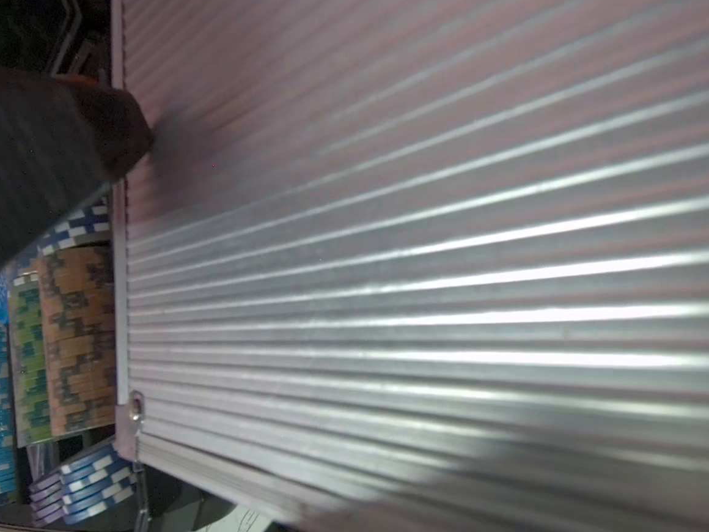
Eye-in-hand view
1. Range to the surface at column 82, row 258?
19.3 centimeters
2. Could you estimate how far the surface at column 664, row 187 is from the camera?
4.0 centimeters
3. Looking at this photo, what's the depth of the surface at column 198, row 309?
10.9 centimeters
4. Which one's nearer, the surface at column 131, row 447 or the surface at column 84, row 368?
The surface at column 131, row 447
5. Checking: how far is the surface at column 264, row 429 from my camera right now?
8.9 centimeters
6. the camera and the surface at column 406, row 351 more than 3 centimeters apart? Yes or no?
Yes
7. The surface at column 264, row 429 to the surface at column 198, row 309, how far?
3.5 centimeters
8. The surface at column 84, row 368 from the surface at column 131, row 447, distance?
6.5 centimeters
